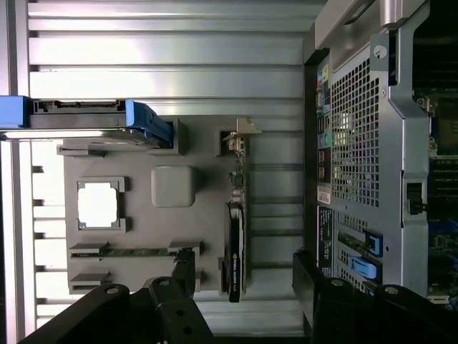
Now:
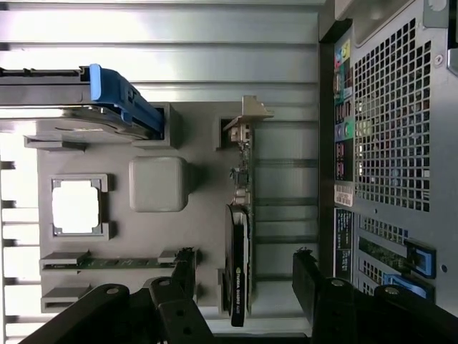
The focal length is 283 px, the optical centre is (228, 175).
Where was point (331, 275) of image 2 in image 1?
[315, 263]
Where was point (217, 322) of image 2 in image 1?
[217, 304]
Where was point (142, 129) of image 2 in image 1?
[156, 140]
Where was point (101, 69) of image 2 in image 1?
[134, 103]
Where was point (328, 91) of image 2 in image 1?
[312, 106]
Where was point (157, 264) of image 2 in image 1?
[167, 253]
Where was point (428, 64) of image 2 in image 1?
[377, 95]
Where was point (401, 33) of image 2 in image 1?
[361, 67]
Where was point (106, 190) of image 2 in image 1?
[123, 190]
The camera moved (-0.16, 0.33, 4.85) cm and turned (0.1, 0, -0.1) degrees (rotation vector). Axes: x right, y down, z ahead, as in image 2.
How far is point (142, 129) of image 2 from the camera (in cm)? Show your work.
Match in image 1: (156, 140)
Lens distortion: small
With the camera's turn undone = (156, 140) rotated by (-0.1, 0, 0.1) degrees = (156, 140)
Shift in x = 156 − 142 = 14 px
Pixels from centre = 156 − 228 = -72 px
Depth = (focal length × move right − pixels from centre × move ahead) / shift = (283 × (-0.16) − (-72) × 4.85) / 14 = (-45.28 − (-349.2)) / 14 = 303.92 / 14 = 21.7 cm
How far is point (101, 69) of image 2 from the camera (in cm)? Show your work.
Match in image 1: (134, 103)
Lens distortion: small
With the camera's turn undone = (134, 103) rotated by (-0.1, 0, 0.1) degrees = (134, 103)
Shift in y = 103 − 69 = 34 px
Pixels from centre = 103 − 175 = -72 px
Depth = (focal length × move down − pixels from centre × move ahead) / shift = (283 × 0.33 − (-72) × 4.85) / 34 = (93.39 − (-349.2)) / 34 = 442.59 / 34 = 13.0 cm
